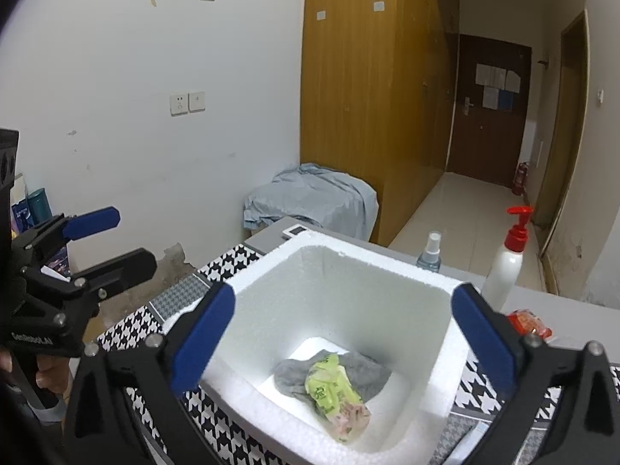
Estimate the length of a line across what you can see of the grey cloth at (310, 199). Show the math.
Actual size ~ 69.3 cm
Edge pixels: (252, 193), (378, 206)
Apparent size = sqrt((378 - 252)**2 + (206 - 193)**2) = 127 px
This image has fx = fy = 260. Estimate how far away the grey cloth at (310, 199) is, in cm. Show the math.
Depth = focal length * actual size / apparent size = 260 * 69.3 / 127 = 141.9 cm
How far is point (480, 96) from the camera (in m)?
2.999
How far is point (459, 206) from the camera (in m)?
2.552
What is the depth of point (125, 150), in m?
0.718
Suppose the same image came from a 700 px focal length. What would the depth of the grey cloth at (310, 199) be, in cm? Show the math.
Depth = focal length * actual size / apparent size = 700 * 69.3 / 127 = 382.0 cm
